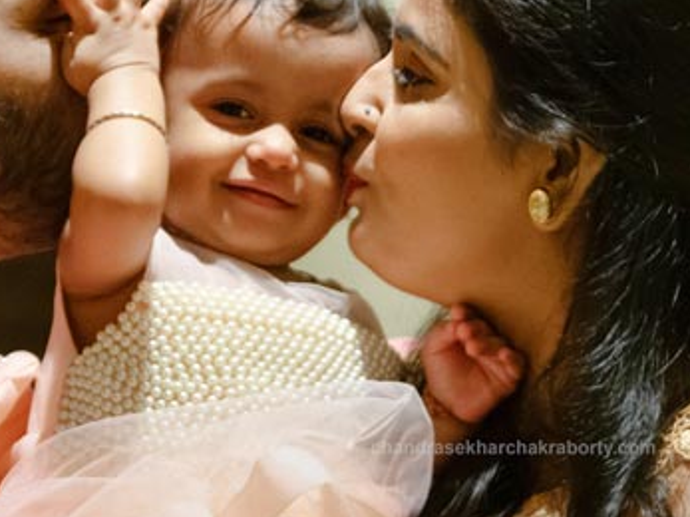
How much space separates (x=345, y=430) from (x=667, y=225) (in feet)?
1.21

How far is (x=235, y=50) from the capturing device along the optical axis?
1989 millimetres

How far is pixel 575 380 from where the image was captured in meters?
1.66

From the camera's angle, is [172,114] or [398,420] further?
[172,114]

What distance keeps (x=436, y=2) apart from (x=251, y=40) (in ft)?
1.03

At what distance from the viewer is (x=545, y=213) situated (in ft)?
5.55

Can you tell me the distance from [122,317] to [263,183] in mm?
262

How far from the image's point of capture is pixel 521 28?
1.65 m

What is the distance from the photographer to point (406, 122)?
1748 mm

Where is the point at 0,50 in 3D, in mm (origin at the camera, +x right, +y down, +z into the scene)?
(-397, -240, 1936)

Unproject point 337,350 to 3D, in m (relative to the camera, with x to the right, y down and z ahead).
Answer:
(-0.01, 0.10, 1.86)

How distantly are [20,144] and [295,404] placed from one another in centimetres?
49

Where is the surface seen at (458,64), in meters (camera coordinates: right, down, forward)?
(0.11, -0.20, 1.72)

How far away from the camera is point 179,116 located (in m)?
1.99

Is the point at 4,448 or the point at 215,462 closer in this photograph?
the point at 215,462

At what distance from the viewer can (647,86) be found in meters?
1.64

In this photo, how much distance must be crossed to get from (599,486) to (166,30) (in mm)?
816

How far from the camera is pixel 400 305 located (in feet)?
10.3

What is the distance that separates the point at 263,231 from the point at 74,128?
0.83 ft

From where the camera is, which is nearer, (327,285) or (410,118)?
(410,118)

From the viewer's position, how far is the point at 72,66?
1.95 meters
